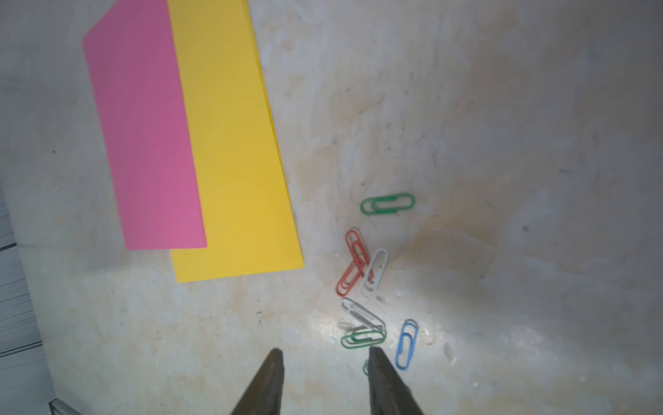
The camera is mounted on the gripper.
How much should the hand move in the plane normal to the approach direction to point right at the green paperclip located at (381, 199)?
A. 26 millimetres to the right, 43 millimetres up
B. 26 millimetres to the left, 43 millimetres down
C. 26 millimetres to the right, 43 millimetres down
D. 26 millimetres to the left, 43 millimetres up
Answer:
A. 26 millimetres to the right, 43 millimetres up
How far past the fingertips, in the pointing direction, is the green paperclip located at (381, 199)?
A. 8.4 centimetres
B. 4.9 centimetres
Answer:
B. 4.9 centimetres
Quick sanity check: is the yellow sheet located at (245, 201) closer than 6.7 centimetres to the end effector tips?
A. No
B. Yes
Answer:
A. No
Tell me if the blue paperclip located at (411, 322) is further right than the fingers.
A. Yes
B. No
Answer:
A. Yes
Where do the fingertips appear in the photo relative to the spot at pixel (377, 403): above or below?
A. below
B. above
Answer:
B. above
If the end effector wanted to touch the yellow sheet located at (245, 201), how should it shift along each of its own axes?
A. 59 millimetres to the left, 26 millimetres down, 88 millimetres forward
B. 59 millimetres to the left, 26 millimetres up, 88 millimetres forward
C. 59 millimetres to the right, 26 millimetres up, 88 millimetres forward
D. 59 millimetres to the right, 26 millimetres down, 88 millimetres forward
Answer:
B. 59 millimetres to the left, 26 millimetres up, 88 millimetres forward
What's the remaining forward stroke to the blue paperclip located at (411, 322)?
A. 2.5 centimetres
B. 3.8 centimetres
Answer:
A. 2.5 centimetres
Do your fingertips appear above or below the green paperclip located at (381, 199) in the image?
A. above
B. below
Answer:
B. below
